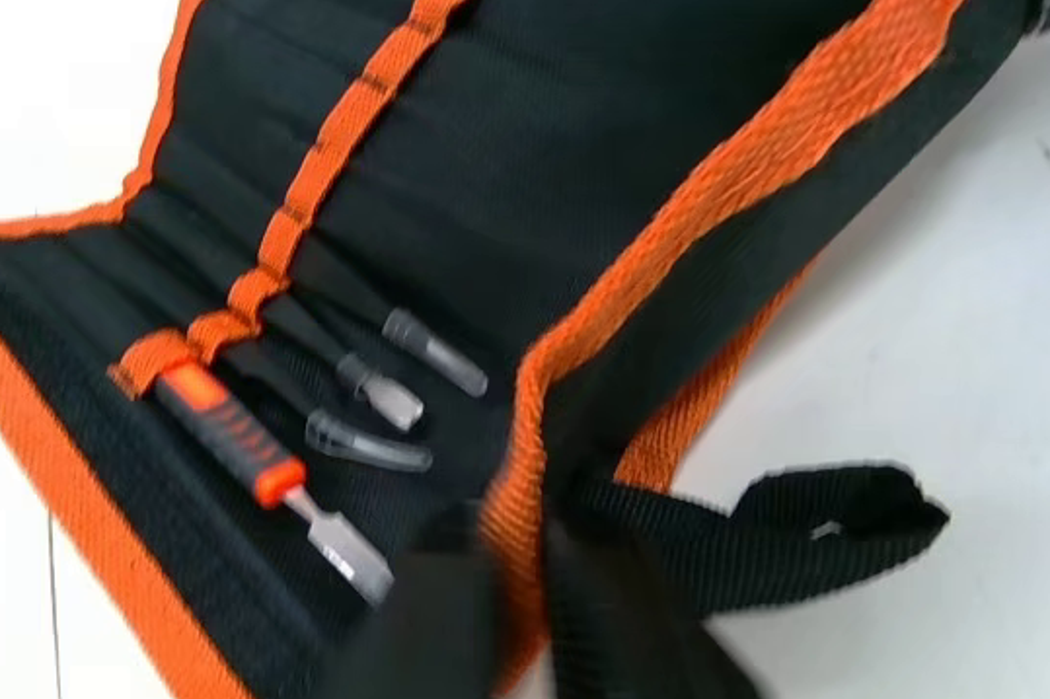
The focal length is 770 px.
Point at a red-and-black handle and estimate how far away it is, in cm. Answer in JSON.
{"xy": [238, 439], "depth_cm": 14.7}
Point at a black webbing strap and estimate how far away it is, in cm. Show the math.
Location: (791, 534)
Endpoints: (766, 475), (776, 603)
Size in the image = sqrt((776 - 766)^2 + (603 - 475)^2) = 128 px
Actual size: about 1.7 cm
Depth = focal length * actual size / size in the image = 770 * 1.7 / 128 = 10.2 cm
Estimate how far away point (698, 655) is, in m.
0.07
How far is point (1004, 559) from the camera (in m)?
0.10
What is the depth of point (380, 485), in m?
0.14
